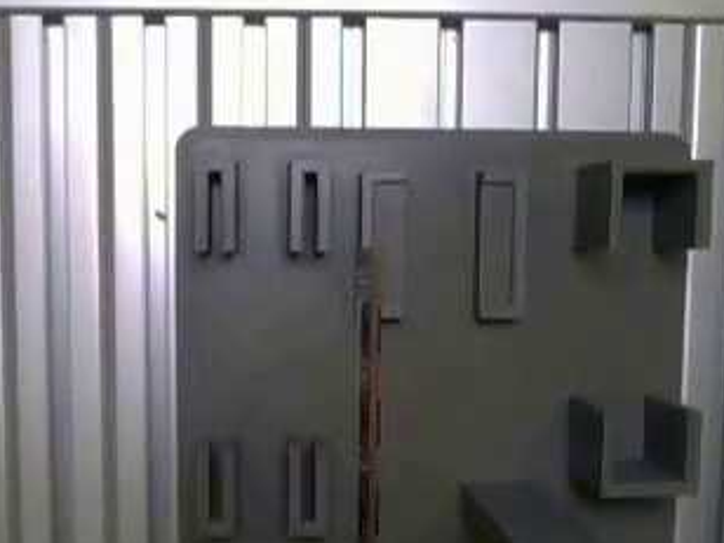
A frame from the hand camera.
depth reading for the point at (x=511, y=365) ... 0.38 m.
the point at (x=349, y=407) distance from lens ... 0.37 m.
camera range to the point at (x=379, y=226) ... 0.37 m.
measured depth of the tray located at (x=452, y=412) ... 0.38 m.
